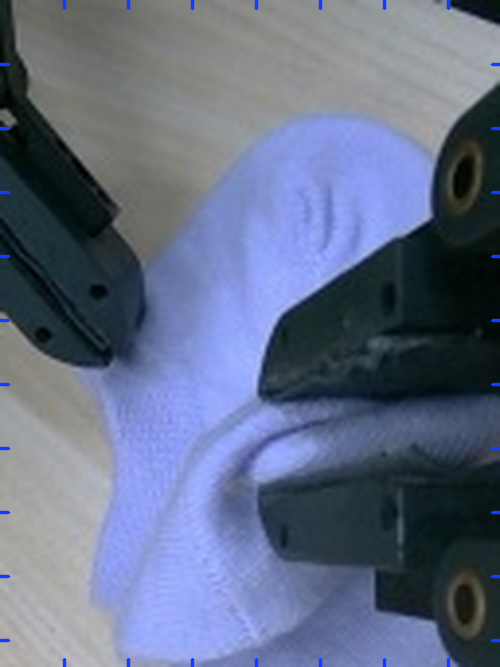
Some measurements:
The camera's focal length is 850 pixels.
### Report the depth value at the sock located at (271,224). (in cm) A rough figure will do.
Around 16 centimeters.

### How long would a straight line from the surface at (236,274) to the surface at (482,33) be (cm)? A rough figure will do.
Around 6 centimeters.

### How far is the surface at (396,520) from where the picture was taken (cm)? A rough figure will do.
Around 7 centimeters.

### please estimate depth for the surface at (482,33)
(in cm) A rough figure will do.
Around 17 centimeters.

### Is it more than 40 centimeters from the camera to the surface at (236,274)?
Nope.

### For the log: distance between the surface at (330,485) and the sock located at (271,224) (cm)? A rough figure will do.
Around 8 centimeters.

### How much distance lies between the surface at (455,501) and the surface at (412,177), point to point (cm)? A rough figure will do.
Around 8 centimeters.

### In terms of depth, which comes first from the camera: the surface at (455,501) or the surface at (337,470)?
The surface at (455,501).

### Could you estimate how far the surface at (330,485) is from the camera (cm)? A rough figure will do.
Around 9 centimeters.

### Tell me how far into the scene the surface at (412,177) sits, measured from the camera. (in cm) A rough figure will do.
Around 15 centimeters.

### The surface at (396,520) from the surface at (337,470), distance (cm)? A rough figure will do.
Around 2 centimeters.

